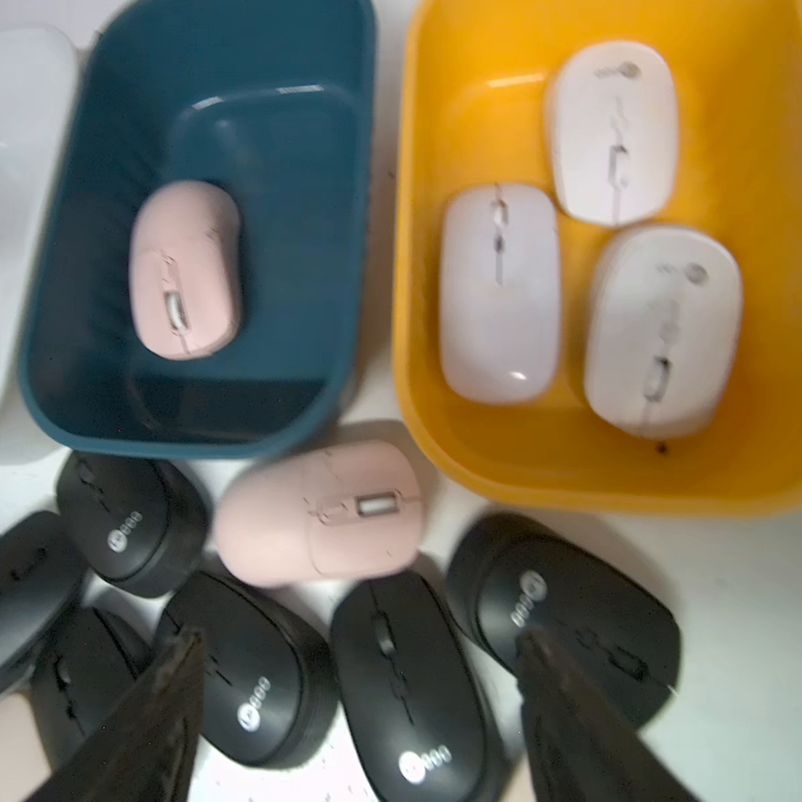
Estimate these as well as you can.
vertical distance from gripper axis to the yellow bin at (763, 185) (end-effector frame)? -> up 77 mm
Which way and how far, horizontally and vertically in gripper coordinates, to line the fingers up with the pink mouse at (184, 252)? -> left 98 mm; up 44 mm
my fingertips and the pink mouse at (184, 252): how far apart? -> 217 mm
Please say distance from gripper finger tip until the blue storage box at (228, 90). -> 323 mm
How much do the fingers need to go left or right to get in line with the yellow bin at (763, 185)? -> right 176 mm
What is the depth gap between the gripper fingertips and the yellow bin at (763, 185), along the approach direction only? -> 154 mm
